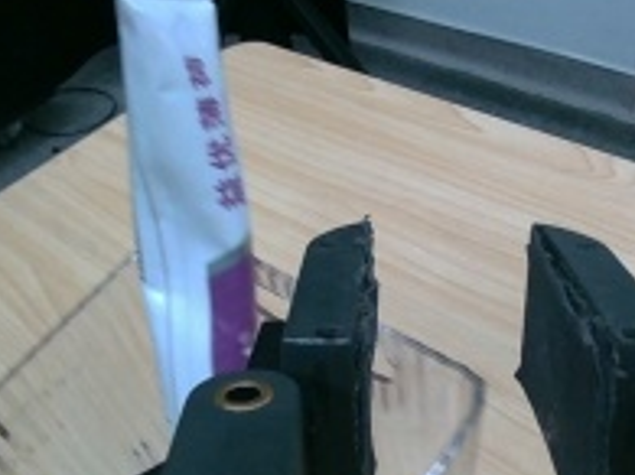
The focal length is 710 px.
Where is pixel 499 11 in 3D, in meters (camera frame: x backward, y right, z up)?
(-1.422, 0.377, 0.465)

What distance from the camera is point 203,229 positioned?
0.18m

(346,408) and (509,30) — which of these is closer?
(346,408)

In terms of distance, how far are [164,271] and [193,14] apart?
2.64 inches

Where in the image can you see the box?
(418, 473)

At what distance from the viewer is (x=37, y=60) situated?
150.8cm

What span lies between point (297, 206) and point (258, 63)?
6.24 inches

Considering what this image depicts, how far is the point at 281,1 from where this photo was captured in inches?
55.14

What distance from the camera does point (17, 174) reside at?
154.2 cm

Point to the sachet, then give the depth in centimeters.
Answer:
(183,196), 18.0 centimeters

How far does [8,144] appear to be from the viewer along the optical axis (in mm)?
1618

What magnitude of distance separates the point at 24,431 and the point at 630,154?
1.27 metres

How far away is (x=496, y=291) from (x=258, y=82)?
24.1 centimetres

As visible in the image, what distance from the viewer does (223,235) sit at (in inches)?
7.22

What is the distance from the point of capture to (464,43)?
4.970 feet

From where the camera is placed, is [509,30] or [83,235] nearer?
[83,235]

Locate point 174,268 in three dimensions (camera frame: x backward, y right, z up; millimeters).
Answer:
(-193, -37, -8)

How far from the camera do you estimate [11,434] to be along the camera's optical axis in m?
0.20

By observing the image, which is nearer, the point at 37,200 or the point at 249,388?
the point at 249,388
